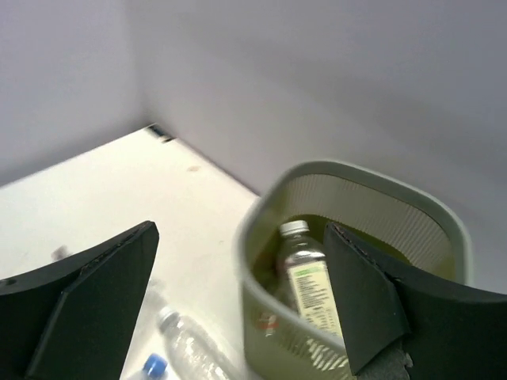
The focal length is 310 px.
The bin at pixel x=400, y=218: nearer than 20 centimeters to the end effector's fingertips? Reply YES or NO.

NO.

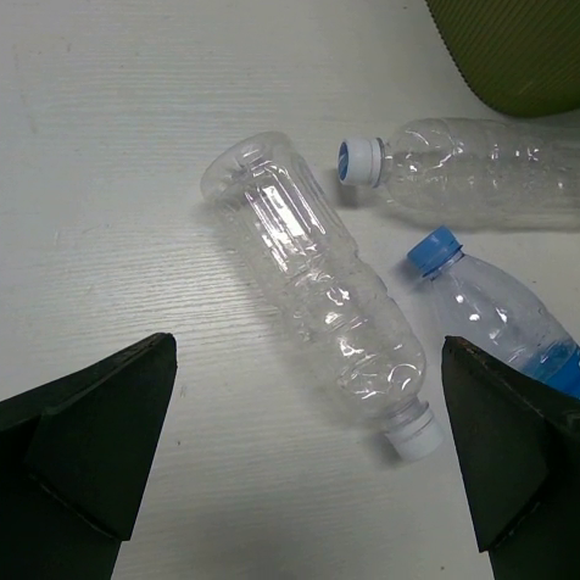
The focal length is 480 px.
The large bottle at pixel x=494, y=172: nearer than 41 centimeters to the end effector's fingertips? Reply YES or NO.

YES.

